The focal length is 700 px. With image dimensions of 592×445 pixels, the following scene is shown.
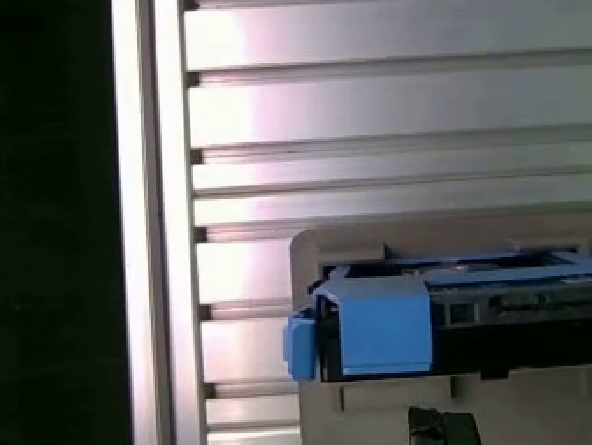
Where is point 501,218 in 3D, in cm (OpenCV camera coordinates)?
(10.5, -0.1, 34.6)

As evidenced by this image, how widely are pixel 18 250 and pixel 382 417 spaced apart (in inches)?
39.15

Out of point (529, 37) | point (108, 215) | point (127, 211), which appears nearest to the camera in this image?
point (529, 37)

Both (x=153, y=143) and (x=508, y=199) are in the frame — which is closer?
(x=508, y=199)

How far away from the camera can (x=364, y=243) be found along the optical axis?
344 millimetres

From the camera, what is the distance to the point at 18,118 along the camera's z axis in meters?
1.20

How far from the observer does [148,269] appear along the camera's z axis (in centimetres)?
36.9

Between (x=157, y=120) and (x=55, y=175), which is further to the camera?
(x=55, y=175)

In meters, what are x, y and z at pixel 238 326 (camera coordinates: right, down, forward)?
(-0.028, 0.052, 0.366)

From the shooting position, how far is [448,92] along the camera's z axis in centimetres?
34.7

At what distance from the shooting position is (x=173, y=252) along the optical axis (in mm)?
367

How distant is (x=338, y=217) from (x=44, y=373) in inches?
38.79

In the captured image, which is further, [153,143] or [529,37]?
[153,143]

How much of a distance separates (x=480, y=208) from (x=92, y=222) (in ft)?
3.09

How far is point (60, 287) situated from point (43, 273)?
3.7cm

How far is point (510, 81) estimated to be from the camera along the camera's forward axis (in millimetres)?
342

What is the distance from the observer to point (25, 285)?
1.21m

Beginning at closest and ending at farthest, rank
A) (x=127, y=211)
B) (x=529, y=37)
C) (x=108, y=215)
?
(x=529, y=37), (x=127, y=211), (x=108, y=215)

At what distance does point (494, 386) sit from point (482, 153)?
117 millimetres

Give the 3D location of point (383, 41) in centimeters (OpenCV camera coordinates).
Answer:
(4.5, -9.3, 35.0)

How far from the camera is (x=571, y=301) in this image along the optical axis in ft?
0.64

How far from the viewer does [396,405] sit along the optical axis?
1.127 feet

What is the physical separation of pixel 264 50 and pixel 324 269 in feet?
0.38
